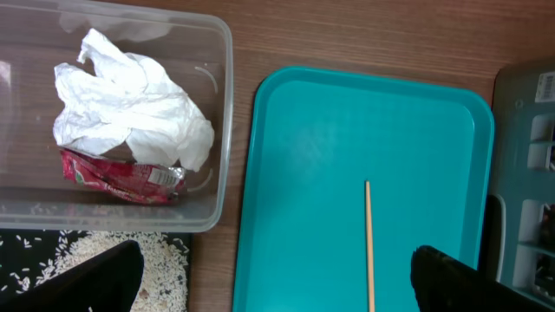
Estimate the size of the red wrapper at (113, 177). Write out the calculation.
Real span: about 12.2 cm
Edges: (64, 169), (179, 188)
Span in the image = sqrt((179 - 64)^2 + (188 - 169)^2) = 117 px
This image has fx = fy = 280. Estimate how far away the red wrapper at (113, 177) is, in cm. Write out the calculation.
Depth = focal length * real span / span in the image = 280 * 12.2 / 117 = 29.2 cm
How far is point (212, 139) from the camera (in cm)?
32.2
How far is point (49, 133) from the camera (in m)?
0.31
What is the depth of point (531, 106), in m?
0.32
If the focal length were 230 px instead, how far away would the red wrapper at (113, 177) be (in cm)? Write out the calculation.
Depth = focal length * real span / span in the image = 230 * 12.2 / 117 = 24.0 cm
